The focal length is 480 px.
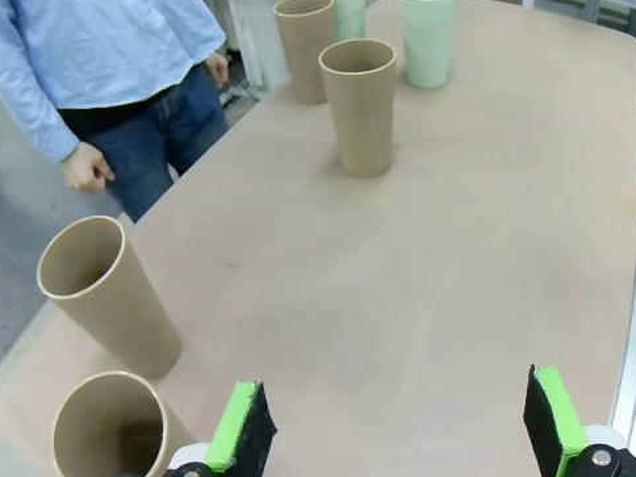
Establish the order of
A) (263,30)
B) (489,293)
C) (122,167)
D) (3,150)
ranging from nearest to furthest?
1. (489,293)
2. (122,167)
3. (263,30)
4. (3,150)

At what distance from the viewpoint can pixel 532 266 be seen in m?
0.489

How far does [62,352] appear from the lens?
0.495 metres

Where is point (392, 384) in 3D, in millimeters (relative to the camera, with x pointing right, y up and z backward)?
(68, -136, -426)

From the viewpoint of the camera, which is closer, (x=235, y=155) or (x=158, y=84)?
(x=235, y=155)

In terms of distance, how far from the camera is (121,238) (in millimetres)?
383

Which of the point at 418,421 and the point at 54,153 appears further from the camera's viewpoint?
the point at 54,153

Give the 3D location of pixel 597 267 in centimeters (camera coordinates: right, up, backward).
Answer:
(31.4, -3.2, -47.4)

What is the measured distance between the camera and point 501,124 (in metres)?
0.660

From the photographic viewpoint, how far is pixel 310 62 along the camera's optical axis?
689mm

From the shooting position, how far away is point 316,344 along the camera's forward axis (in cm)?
46.5

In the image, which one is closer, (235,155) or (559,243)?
(559,243)

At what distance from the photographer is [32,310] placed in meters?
1.729

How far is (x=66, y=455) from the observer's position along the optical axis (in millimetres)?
263

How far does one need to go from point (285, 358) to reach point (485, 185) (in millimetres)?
329

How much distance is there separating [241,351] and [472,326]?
233 millimetres

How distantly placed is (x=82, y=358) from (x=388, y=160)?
0.446 m

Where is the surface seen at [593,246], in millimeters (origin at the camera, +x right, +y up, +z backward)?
(320, -8, -493)

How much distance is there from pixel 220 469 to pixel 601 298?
475 millimetres

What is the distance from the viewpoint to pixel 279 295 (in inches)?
20.11

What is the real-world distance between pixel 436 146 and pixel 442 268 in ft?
0.695

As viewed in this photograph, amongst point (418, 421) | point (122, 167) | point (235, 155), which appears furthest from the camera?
point (122, 167)

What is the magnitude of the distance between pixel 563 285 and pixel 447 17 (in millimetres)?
430
